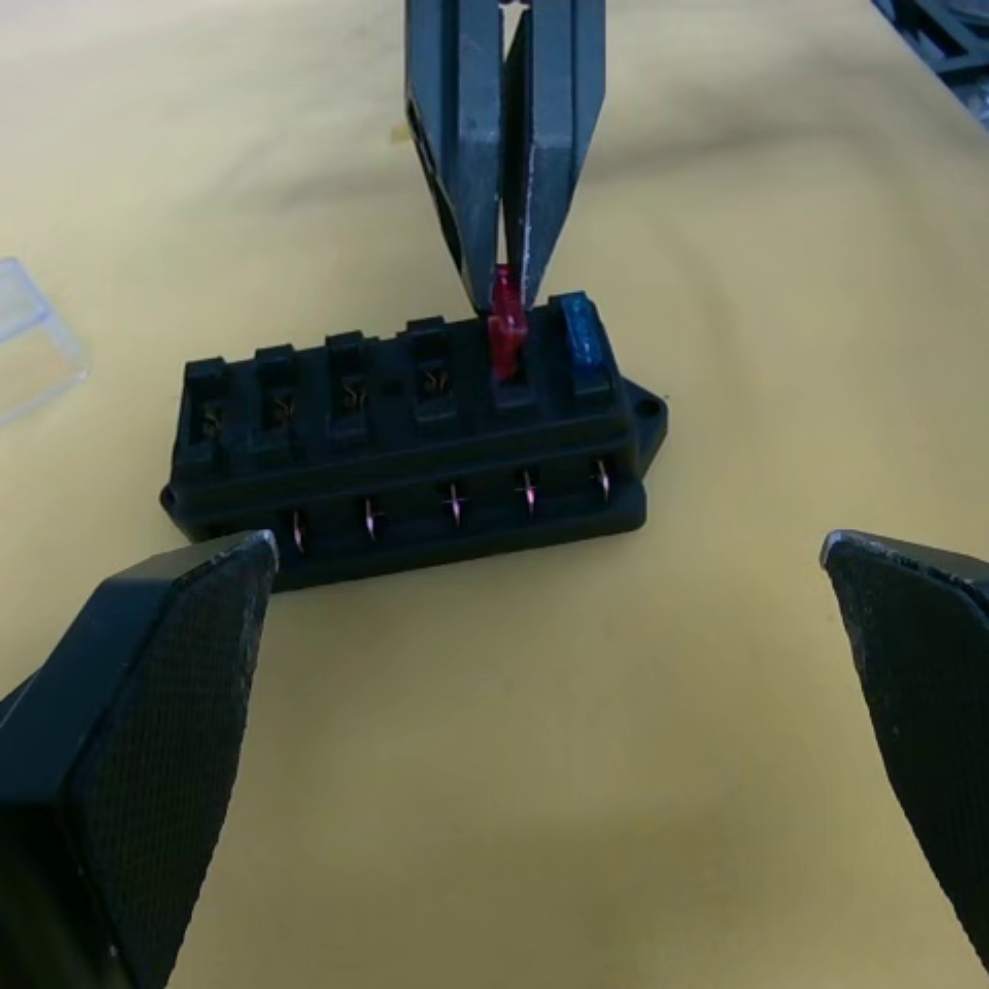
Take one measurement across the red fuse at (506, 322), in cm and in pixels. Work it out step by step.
Actual span ≈ 2.1 cm
Opposite edges: (506, 264), (506, 380)
Span in pixels = 380 − 264 = 116 px
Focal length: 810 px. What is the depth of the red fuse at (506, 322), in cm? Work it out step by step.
Depth = focal length × actual span ÷ span in pixels = 810 × 2.1 ÷ 116 = 14.7 cm
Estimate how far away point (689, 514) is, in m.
0.165
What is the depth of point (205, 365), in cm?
16.8
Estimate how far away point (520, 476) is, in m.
0.153
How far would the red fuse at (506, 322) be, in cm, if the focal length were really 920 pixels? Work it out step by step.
Depth = focal length × actual span ÷ span in pixels = 920 × 2.1 ÷ 116 = 16.7 cm
